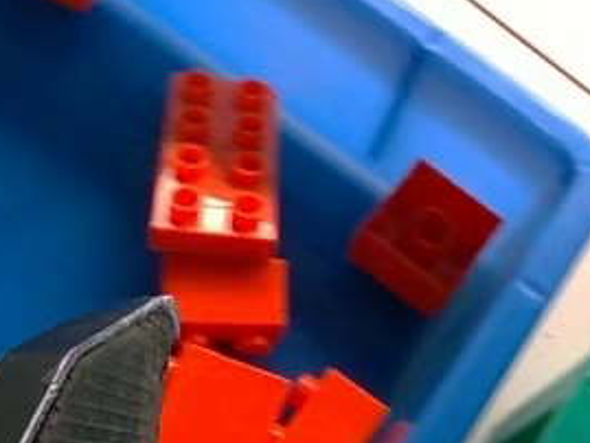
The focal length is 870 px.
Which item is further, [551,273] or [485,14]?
[485,14]

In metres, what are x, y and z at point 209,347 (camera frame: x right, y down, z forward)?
(-0.020, 0.031, 0.214)

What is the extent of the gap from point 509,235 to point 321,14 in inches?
2.90

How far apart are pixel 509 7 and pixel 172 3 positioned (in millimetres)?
115

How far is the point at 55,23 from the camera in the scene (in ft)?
0.859

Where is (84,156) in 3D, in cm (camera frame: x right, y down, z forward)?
(-5.6, -1.7, 24.4)

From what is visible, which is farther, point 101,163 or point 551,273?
point 101,163

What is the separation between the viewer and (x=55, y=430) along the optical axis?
0.069 meters

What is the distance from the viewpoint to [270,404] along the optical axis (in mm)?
202

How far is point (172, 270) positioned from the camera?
21.6 centimetres

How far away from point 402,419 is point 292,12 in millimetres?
110

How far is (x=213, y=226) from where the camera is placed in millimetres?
215

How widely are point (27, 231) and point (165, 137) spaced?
0.140 ft

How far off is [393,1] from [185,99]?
2.54 inches

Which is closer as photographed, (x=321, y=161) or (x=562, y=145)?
(x=562, y=145)

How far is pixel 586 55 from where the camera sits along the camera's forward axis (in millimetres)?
291

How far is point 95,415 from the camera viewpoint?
7.7cm

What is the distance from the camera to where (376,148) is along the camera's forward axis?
24.5 cm

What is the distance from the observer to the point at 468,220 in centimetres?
22.5

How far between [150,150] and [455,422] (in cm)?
12.3

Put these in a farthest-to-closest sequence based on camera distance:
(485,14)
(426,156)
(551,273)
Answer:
1. (485,14)
2. (426,156)
3. (551,273)

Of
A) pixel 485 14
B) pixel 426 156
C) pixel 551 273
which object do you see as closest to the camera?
pixel 551 273

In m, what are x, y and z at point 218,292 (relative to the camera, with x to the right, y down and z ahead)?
(-0.018, 0.018, 0.214)
